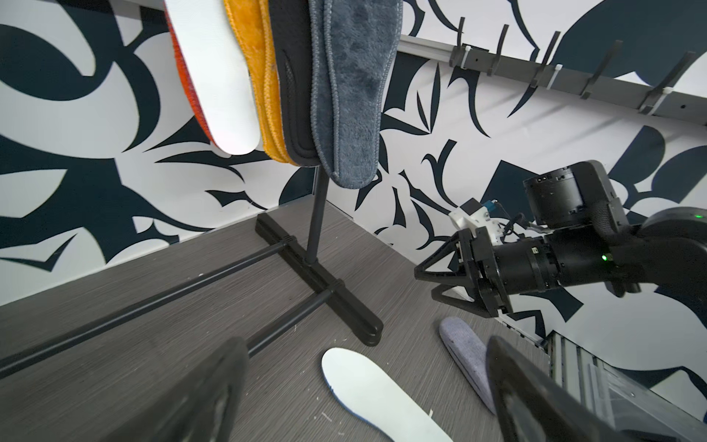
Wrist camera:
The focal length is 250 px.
Across and up/down, how far is the white insole near (364, 389) from where the TCP is pointing? In cm, please.
Answer: 0.7 centimeters right and 29.8 centimeters down.
Moving forward 23 centimeters along where it's aimed, does the hand stay short of the white insole near (364, 389)? Answer yes or no.
Answer: no
